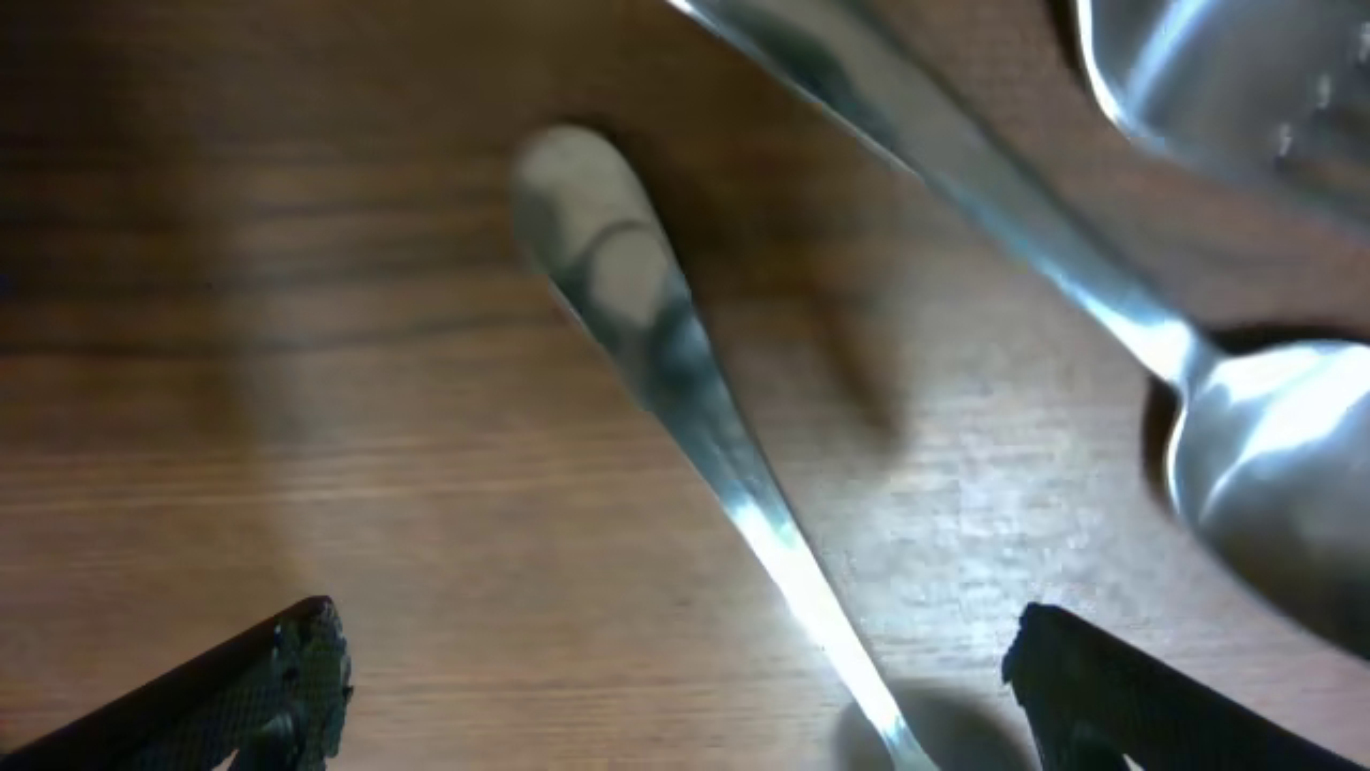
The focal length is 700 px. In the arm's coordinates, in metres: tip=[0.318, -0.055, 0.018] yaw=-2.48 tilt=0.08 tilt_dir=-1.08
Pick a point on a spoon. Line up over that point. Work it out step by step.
Spoon: pixel (587, 228)
Spot straight below the gripper: (676, 525)
Gap right in the picture: about -0.013 m
Gap up in the picture: about 0.051 m
Picture right, in the arm's axes = (cos(yaw), sin(yaw)) = (cos(-2.48), sin(-2.48)) = (-0.789, -0.614)
Picture up, in the arm's axes = (-sin(yaw), cos(yaw)) = (0.614, -0.789)
Move = gap right * picture right + gap up * picture up = -0.013 * (-0.789, -0.614) + 0.051 * (0.614, -0.789) = (0.042, -0.032) m
Target = tip + move = (0.318, -0.055) + (0.042, -0.032) = (0.360, -0.087) m
Length of the move = sqrt(0.042^2 + (-0.032)^2) = 0.053 m
Lined up before moving (within 0.02 m)? 0.053 >= 0.02, so no
